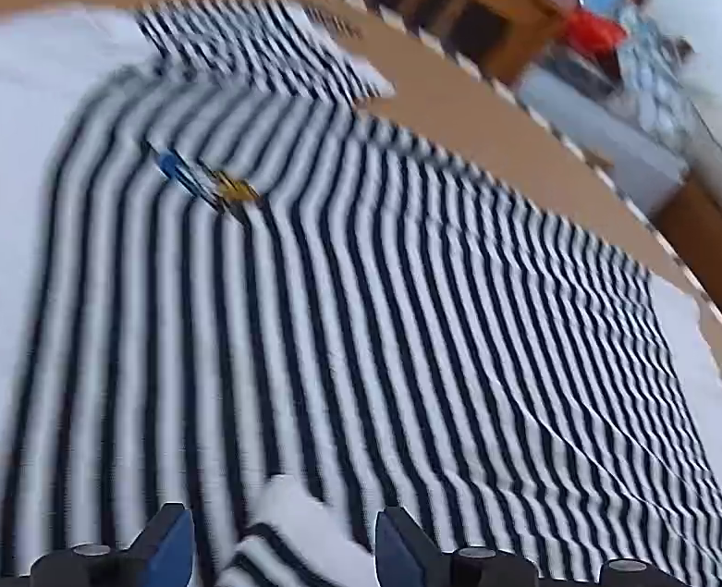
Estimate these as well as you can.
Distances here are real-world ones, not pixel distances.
### Kindly provide the distance between the point at (449, 88) and the point at (713, 530). Roughly is fine. Say it as you would aloud.
forty-one centimetres

### Find the navy-and-white striped sweater and give the pixel.
(372, 305)

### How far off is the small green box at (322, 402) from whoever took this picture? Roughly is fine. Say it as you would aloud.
not in the image

### Give me the range from the camera to the cuff at (307, 536). Roughly is fine. Say it as you would aloud.
twenty centimetres

